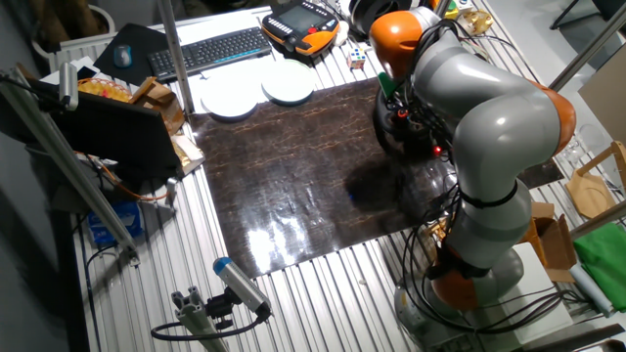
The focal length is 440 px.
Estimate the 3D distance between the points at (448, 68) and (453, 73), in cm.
1.5
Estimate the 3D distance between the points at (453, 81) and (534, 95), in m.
0.153
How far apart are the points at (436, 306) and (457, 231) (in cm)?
19.2
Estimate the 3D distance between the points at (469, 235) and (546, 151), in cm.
23.7
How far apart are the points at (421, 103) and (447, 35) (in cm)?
30.9
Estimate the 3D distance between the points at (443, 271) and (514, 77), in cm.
42.1
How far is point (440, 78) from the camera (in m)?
0.871
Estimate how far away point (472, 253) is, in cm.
90.4
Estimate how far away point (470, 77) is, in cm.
84.6
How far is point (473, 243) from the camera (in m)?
0.897
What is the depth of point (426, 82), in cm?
90.2
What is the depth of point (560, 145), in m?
0.754
